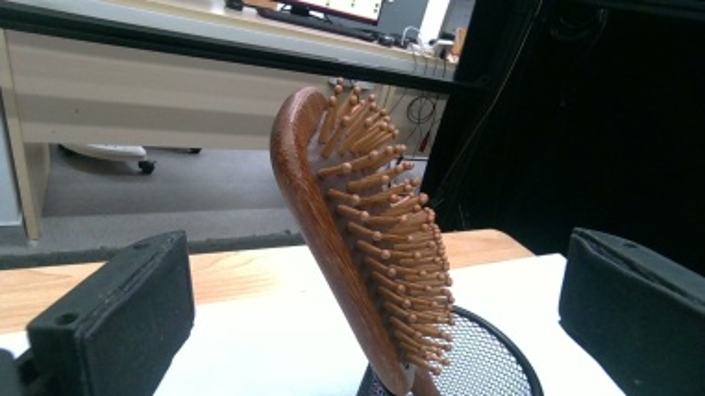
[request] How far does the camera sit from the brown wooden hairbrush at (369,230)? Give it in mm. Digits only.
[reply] 132
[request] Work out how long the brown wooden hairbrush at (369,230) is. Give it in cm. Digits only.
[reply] 11.8
